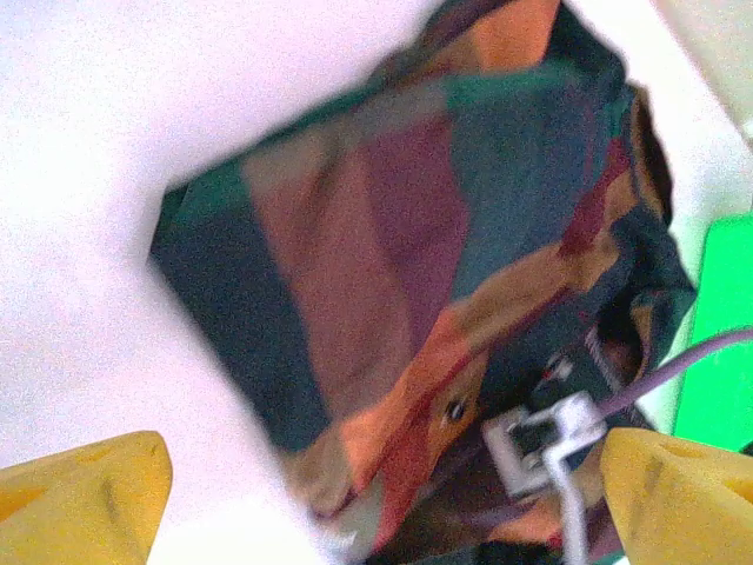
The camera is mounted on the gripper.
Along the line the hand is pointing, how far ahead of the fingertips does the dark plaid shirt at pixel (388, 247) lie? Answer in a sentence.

Moving straight along its axis, the tool tip reaches the level of the dark plaid shirt at pixel (388, 247) after 5 in.

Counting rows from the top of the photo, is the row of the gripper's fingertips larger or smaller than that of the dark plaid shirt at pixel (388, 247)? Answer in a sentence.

The row number is larger for the gripper's fingertips.

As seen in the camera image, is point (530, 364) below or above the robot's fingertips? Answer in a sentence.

Point (530, 364) appears above the robot's fingertips in the camera image.

